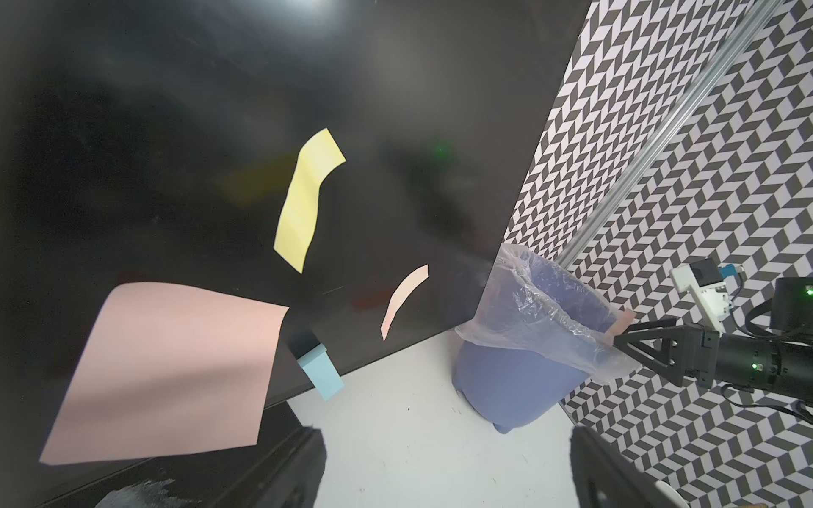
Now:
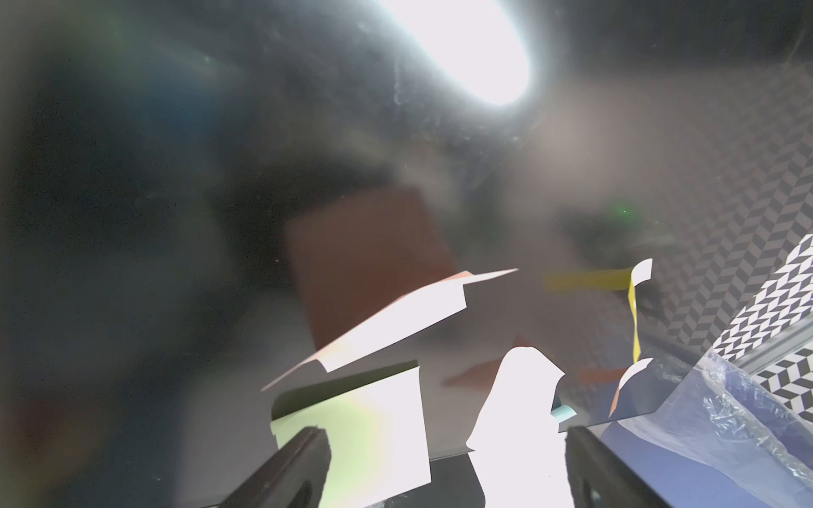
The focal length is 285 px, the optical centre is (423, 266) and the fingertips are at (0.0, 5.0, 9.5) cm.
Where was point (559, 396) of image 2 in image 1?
[313, 334]
